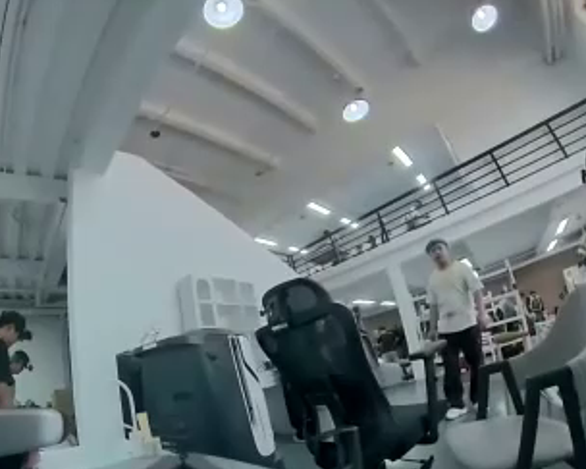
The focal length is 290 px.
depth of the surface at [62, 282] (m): 2.99
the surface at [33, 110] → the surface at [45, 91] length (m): 0.18
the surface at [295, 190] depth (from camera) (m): 7.54
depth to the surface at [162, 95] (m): 5.07
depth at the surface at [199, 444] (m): 1.11
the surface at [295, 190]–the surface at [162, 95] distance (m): 3.73
